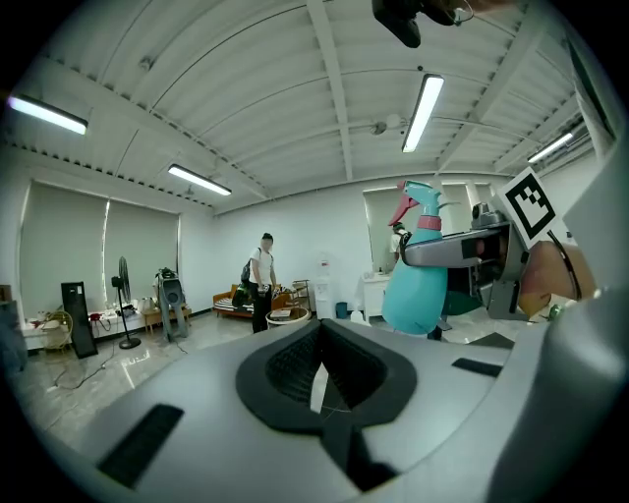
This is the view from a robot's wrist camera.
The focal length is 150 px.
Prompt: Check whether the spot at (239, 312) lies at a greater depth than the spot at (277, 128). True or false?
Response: true

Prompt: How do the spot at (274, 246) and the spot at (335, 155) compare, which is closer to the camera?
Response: spot at (335, 155)

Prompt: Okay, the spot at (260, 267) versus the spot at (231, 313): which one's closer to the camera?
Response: spot at (260, 267)

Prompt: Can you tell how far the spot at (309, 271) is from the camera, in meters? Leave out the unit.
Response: 3.13

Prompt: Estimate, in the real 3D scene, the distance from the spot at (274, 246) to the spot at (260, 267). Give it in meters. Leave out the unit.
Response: 1.36

